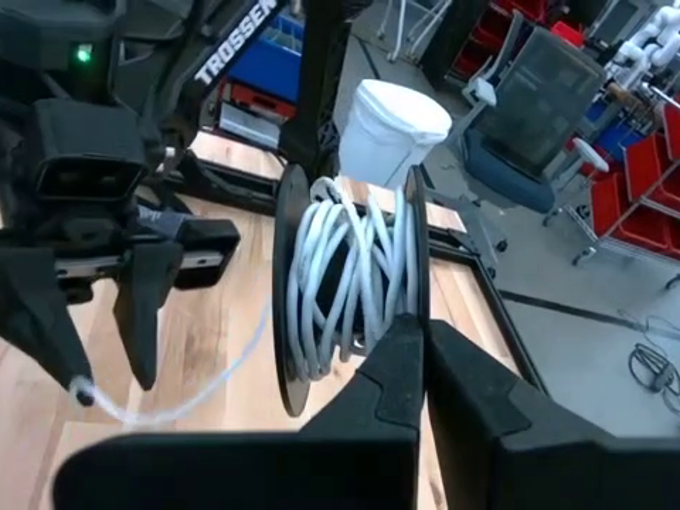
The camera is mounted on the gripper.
Operator: what depth is the surface at 10,101 at
Robot: about 0.9 feet
Operator: I want to know how far the surface at 522,169 is from the camera.
Robot: about 7.3 feet
Operator: How long would a straight line from the surface at 252,122 to the surface at 497,67 be?
Robot: about 6.8 feet
Operator: Please compare the surface at 435,255 and the surface at 252,122 and say which is nearer to the camera.
Robot: the surface at 435,255
